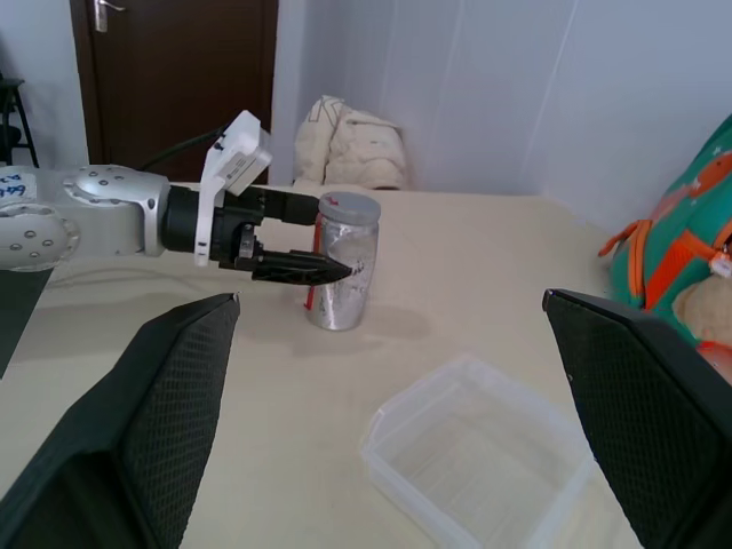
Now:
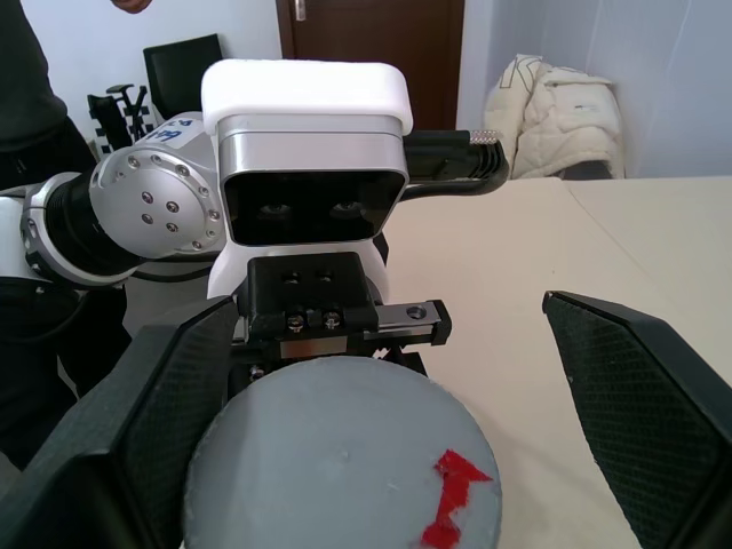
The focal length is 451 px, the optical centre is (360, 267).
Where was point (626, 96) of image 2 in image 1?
[408, 138]
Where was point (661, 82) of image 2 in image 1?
[431, 129]
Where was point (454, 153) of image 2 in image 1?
moved
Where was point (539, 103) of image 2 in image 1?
[342, 137]
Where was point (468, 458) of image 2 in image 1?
moved
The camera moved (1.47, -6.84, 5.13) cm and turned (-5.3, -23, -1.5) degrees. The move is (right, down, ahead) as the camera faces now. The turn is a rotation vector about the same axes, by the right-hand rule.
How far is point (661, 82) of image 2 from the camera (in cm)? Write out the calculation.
Same point in image 1: (431, 129)
Lens distortion: small
Corrected for the turn = (431, 129) rotated by (5.3, 23, 1.5) degrees = (654, 58)
Parallax in y = 58 - 82 = -24 px
Pixels from centre = 58 - 267 = -209 px
Depth = (focal length * move down - pixels from centre * move ahead) / parallax = (451 * (-6.84) - (-209) * 5.13) / (-24) = (-3084.84 - (-1072.17)) / (-24) = -2012.67 / (-24) = 83.9 cm
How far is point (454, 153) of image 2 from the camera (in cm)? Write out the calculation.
Same point in image 1: it moved, so can't triangulate
Estimated depth: about 13.1 cm
